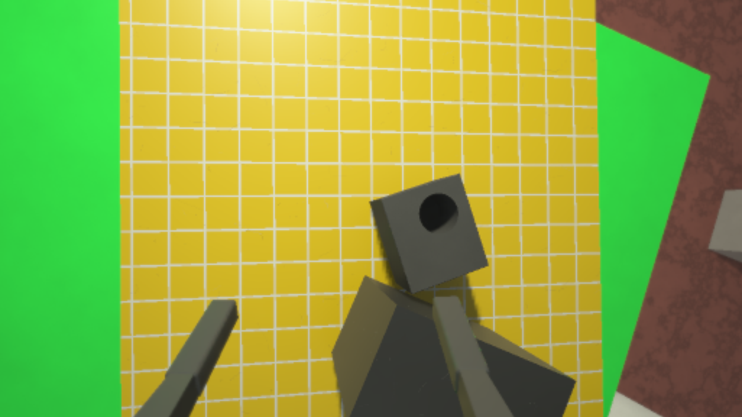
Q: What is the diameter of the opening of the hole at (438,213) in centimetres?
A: About 3.0 cm
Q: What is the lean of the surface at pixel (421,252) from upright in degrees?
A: About 90°
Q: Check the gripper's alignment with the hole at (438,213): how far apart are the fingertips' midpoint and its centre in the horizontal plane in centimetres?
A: About 9.5 cm
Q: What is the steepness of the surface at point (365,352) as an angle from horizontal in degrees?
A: About 90°
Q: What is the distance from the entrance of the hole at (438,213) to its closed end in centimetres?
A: About 3.9 cm
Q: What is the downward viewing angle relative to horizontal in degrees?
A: About 80°
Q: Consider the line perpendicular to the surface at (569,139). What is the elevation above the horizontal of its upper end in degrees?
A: About 90°
